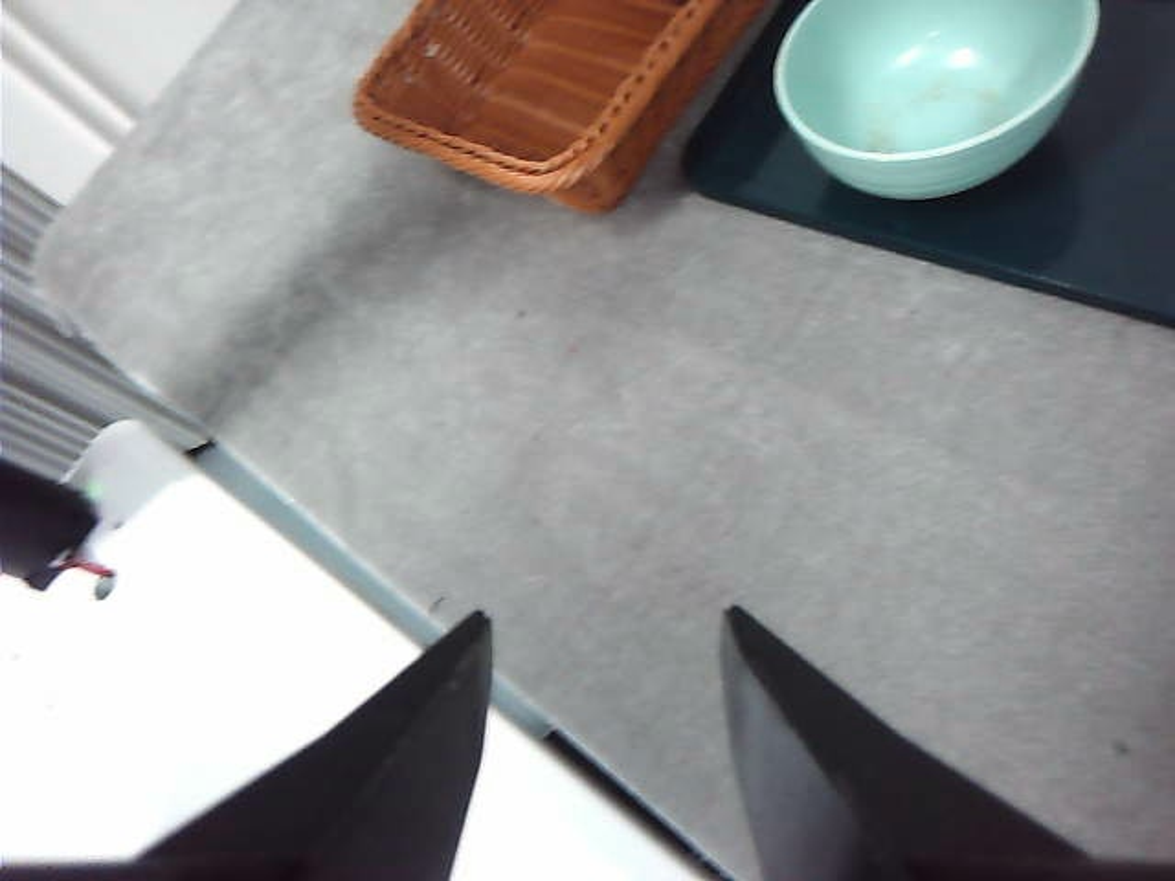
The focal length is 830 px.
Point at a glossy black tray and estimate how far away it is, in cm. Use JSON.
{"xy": [1074, 224], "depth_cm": 33.6}
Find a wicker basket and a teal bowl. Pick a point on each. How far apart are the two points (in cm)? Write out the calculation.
Wicker basket: at (553, 100), depth ~ 49.3 cm
Teal bowl: at (915, 100), depth ~ 38.9 cm
Gap across the image ~ 18.0 cm
Depth gap = 49.3 - 38.9 = 10.4 cm
Distance = sqrt(gap across the image**2 + depth gap**2) = sqrt(18.0**2 + 10.4**2) = 20.8 cm
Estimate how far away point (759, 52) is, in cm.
44.8
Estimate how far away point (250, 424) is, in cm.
48.9
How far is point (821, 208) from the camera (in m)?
0.389
